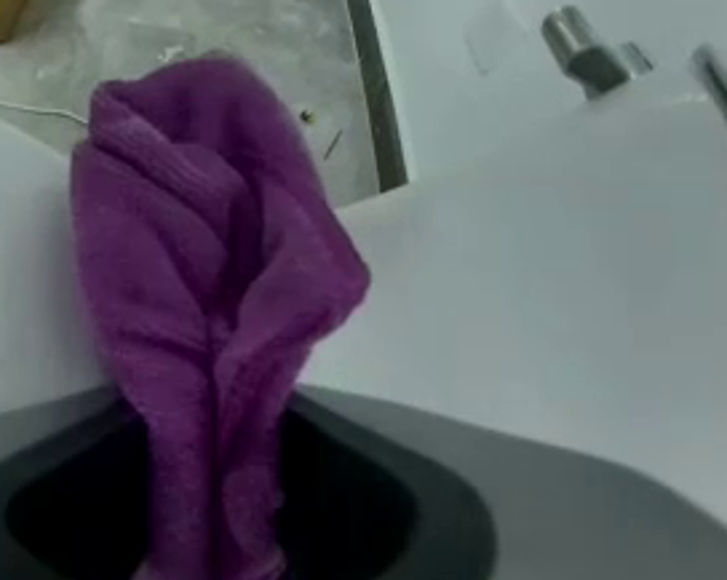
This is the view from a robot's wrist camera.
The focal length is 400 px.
Operator: Find the depth of the spot at column 327, row 300. Answer in m. Reply in plain English.
Robot: From the viewpoint of this photo, the spot at column 327, row 300 is 0.092 meters away.
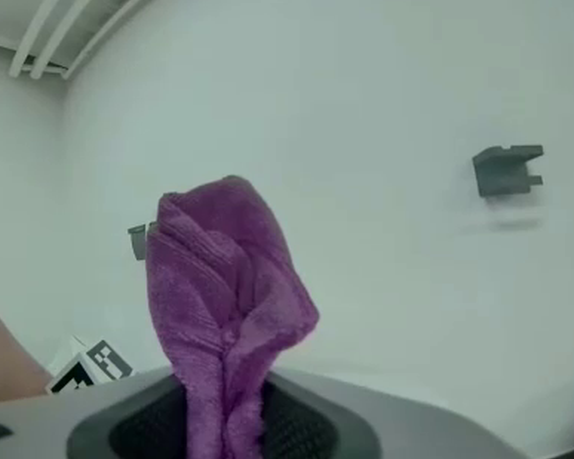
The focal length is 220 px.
Operator: Find the depth of the spot at column 319, row 223. Answer in m. Reply in plain English.
Robot: From the viewpoint of this photo, the spot at column 319, row 223 is 0.640 meters away.
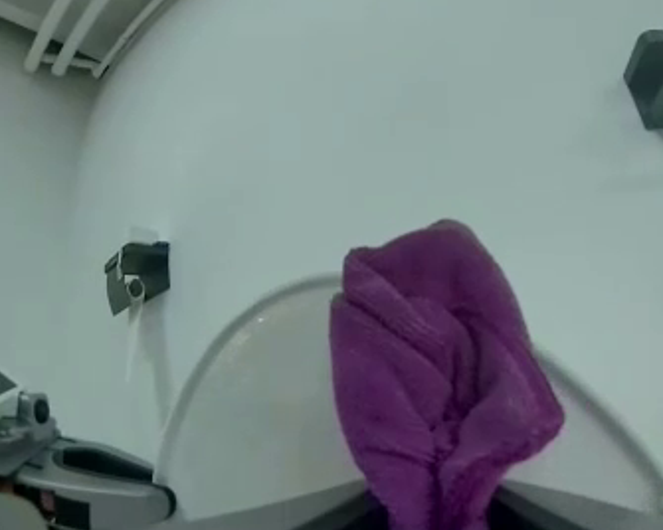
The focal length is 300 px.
Operator: Find the depth of the spot at column 295, row 226. Answer in m. Reply in plain English.
Robot: From the viewpoint of this photo, the spot at column 295, row 226 is 0.532 meters away.
